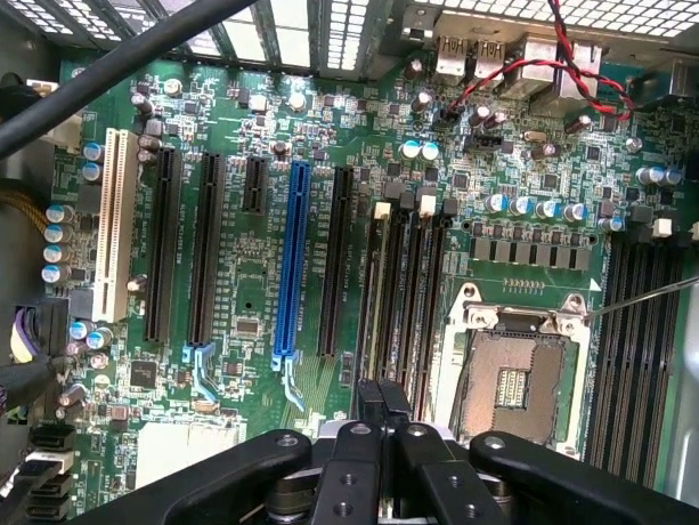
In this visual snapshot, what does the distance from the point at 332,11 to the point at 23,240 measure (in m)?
0.167

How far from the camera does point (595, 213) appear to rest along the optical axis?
0.750ft

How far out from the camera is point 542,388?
22.8 cm

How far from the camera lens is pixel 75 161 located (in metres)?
0.208

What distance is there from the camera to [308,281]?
0.220 meters

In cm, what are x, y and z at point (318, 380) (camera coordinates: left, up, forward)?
(1.5, -5.9, 22.2)

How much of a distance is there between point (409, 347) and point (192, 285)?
0.355ft

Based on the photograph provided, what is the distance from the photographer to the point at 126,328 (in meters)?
0.214

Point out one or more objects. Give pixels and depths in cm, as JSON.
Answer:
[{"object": "empty processor socket", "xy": [518, 376], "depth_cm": 22.8}]

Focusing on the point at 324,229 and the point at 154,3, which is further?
the point at 324,229

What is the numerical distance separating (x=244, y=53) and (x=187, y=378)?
0.155 metres

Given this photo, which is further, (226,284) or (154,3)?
(226,284)

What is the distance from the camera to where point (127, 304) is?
0.698 feet

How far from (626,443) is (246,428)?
0.197 m

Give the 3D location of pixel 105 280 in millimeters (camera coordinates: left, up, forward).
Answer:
(109, -8, 198)

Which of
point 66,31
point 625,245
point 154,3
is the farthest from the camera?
point 625,245

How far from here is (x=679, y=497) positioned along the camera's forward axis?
0.231 metres

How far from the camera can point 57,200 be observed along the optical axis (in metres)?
0.208
